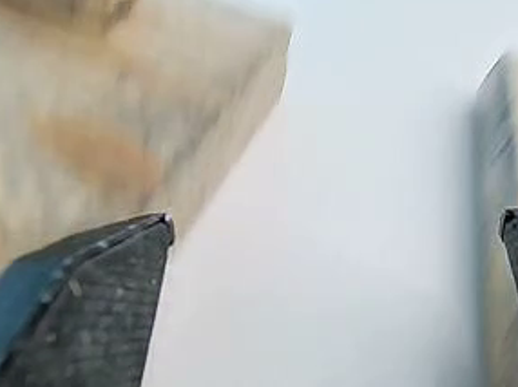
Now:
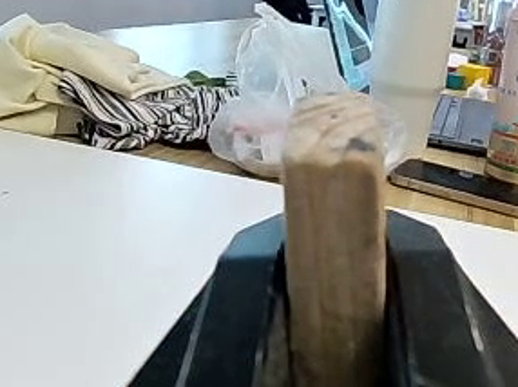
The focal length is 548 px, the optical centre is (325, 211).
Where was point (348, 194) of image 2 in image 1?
moved
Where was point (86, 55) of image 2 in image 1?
out of view
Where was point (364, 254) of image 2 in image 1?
moved
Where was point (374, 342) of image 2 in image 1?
on the gripper
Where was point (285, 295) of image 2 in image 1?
on the gripper
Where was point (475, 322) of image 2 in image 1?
on the gripper
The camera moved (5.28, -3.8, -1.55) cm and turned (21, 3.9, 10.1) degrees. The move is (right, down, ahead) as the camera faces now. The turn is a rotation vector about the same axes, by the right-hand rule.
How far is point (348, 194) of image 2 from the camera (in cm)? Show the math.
Match in image 1: it moved, so can't triangulate
Depth ≈ 6.5 cm
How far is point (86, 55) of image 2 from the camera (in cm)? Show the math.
Match in image 1: out of view, so can't triangulate
Depth ≈ 49.6 cm
